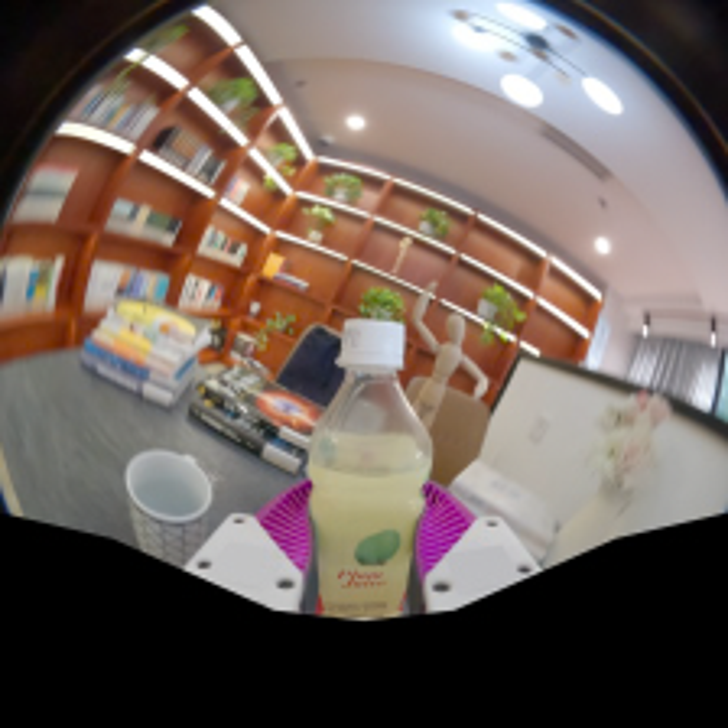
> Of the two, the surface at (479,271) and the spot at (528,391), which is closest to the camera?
The spot at (528,391)
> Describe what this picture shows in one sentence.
A gripper with white and purple parts is at a capped bottle of pale yellow drink in a room with a dark table, stacks of books, a wooden mannequin and lit wooden shelves holding books and green plants.
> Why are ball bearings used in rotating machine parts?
They reduce friction by letting the parts roll against each other instead of sliding.
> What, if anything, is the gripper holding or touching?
A plastic bottle of pale yellow drink
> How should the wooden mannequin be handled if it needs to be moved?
Grip it gently around its torso rather than by its thin jointed arms, so that it doesn't bend or topple.
